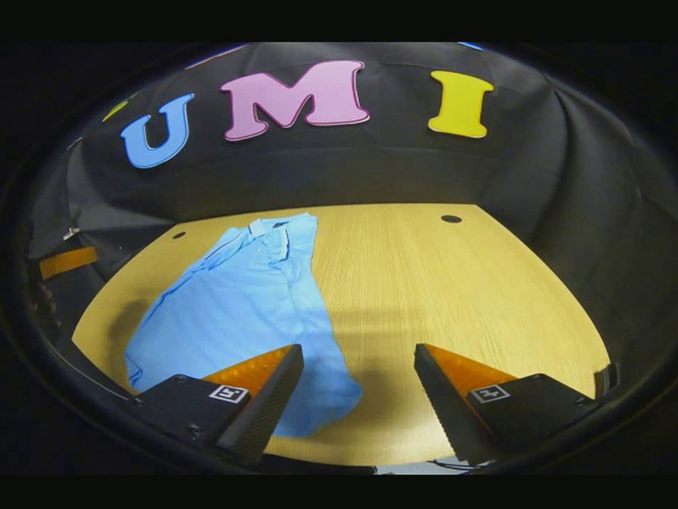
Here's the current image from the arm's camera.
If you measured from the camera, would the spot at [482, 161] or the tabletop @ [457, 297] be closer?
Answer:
Closer: the tabletop @ [457, 297]
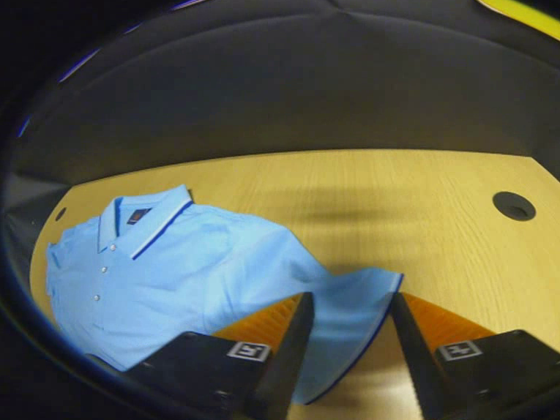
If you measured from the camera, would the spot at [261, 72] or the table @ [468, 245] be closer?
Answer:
Closer: the table @ [468, 245]
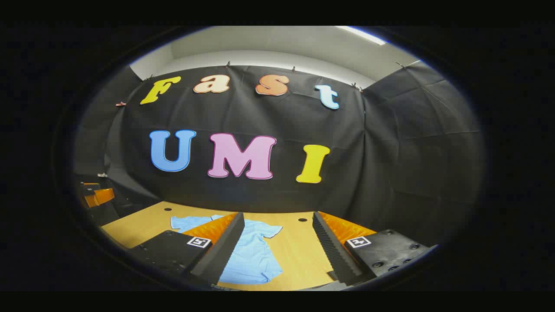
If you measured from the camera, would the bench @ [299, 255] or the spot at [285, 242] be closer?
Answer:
Closer: the bench @ [299, 255]
